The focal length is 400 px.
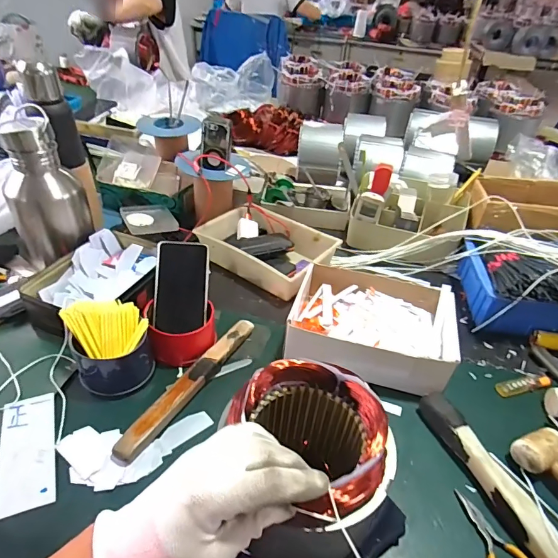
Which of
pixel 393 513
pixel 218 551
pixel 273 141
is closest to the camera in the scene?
pixel 218 551

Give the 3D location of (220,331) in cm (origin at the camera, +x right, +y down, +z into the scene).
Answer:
(-9.7, 8.9, 64.9)

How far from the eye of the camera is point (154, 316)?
23.40 inches

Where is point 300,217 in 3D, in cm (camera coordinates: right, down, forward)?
(4.9, -13.6, 93.9)

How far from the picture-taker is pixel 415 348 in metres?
0.605

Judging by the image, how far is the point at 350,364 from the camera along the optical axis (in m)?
0.563

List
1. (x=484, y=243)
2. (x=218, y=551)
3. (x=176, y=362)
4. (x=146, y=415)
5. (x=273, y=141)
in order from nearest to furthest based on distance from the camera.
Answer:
1. (x=218, y=551)
2. (x=146, y=415)
3. (x=176, y=362)
4. (x=484, y=243)
5. (x=273, y=141)

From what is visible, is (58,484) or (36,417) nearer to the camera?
(58,484)

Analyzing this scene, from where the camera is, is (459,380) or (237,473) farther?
(459,380)

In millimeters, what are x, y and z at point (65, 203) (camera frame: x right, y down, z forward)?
(-361, -123, 691)

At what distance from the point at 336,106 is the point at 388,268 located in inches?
31.95

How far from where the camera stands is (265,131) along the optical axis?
129.1cm

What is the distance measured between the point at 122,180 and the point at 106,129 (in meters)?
0.362

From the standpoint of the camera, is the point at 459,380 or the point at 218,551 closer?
the point at 218,551

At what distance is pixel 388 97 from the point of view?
1370mm

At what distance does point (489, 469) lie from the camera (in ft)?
1.455

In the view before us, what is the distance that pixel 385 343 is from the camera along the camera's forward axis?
59.0 cm

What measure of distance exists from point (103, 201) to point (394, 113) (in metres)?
0.981

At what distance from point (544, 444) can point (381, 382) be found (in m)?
0.208

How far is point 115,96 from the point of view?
52.32 inches

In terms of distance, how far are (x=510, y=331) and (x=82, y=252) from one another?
0.752 m

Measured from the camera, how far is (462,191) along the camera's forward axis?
0.892 meters

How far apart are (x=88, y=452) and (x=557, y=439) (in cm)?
57.4
